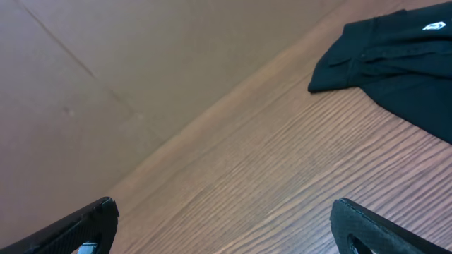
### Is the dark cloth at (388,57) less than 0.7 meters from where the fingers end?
yes

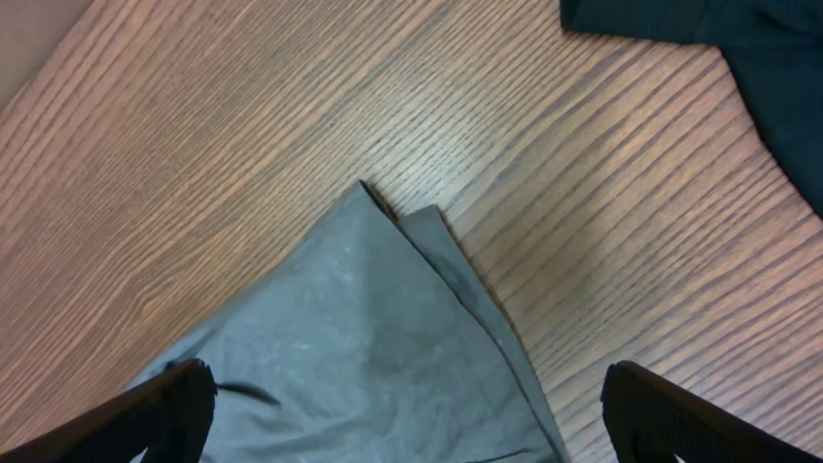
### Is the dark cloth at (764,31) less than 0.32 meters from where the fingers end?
yes

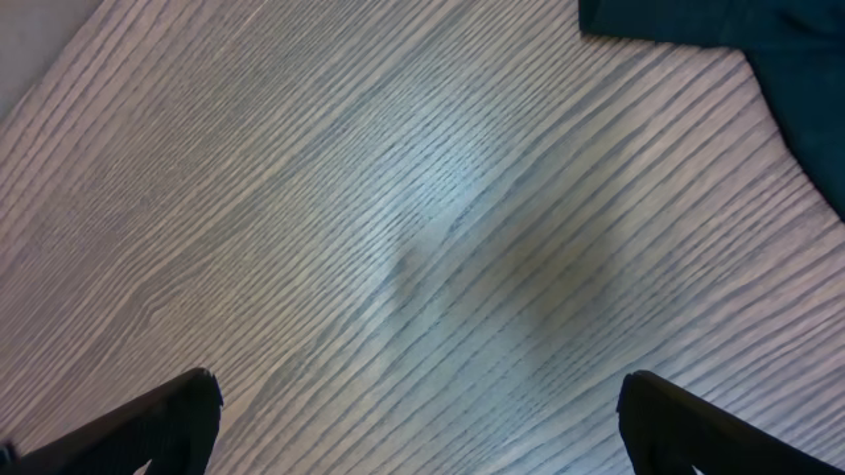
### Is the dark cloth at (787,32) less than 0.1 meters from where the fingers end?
no

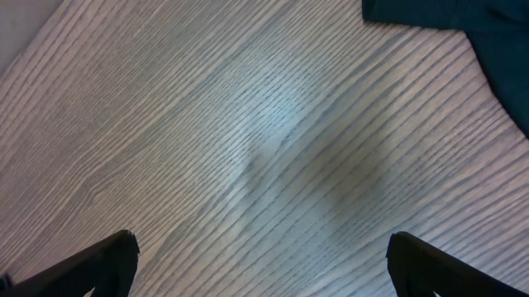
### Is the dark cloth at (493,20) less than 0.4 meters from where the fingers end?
yes

